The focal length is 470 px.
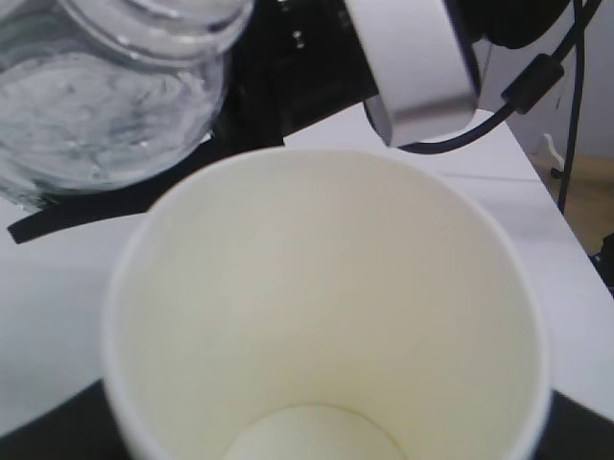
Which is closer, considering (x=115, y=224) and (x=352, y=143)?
(x=115, y=224)

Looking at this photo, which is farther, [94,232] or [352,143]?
[352,143]

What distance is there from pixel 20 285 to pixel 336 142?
273mm

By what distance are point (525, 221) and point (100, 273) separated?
0.884 ft

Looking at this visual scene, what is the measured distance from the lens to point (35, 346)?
0.221m

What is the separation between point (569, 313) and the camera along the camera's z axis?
0.248 meters

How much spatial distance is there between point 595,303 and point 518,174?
14.6 centimetres

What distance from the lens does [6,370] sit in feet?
0.685

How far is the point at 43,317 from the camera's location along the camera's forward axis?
9.29 inches

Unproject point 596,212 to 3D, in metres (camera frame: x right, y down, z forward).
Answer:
(0.947, -0.007, 1.561)

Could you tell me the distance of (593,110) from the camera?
1.686 metres

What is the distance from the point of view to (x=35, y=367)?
21.1cm

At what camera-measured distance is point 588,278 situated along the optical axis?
0.273m

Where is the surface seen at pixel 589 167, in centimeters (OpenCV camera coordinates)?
(108.2, -18.1, 182.5)

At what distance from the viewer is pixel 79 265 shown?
0.269m

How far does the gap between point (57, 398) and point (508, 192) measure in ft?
1.024

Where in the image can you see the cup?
(326, 307)

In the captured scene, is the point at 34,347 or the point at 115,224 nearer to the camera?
the point at 34,347
